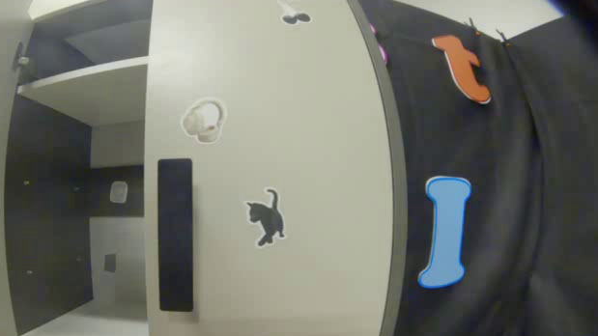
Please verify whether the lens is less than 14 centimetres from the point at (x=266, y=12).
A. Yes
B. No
B

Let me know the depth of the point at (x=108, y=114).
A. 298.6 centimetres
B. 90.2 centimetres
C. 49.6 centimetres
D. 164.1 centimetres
C

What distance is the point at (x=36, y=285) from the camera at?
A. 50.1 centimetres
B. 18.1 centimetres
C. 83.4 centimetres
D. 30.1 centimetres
D

